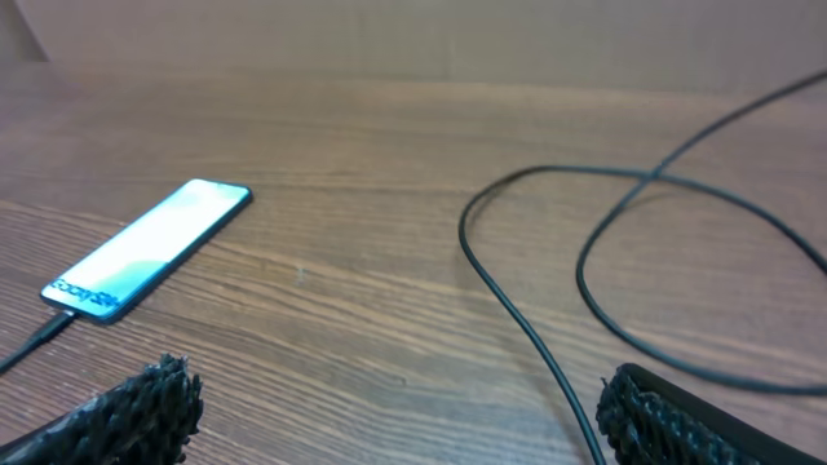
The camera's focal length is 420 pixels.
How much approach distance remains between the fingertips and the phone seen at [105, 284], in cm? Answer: Around 18.6 cm
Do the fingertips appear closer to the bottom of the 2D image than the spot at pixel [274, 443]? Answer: No
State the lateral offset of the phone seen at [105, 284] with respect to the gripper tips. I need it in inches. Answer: Left by 8.8 in
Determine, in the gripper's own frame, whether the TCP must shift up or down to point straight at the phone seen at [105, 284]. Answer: Down
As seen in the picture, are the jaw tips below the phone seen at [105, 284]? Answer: Yes
